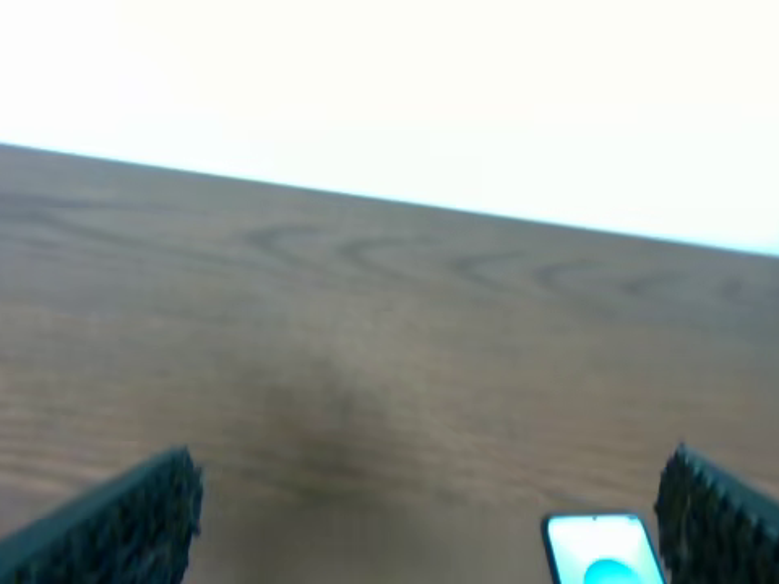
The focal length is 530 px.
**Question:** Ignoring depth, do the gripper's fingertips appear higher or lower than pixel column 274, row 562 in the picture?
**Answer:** Higher.

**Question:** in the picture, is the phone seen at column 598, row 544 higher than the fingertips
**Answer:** No.

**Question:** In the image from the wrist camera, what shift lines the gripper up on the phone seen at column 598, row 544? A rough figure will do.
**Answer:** 4 in right / 9 in down.

